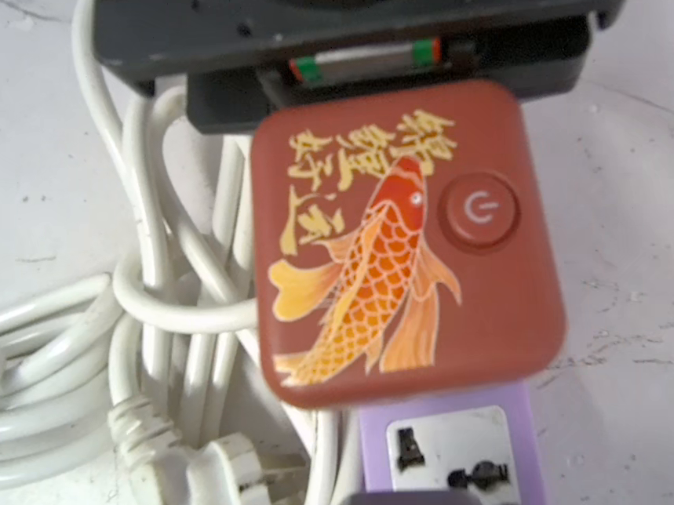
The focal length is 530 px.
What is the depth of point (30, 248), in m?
0.19
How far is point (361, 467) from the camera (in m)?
0.15
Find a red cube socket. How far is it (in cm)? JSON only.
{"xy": [403, 252], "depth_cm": 9.4}
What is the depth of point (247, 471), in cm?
14.9
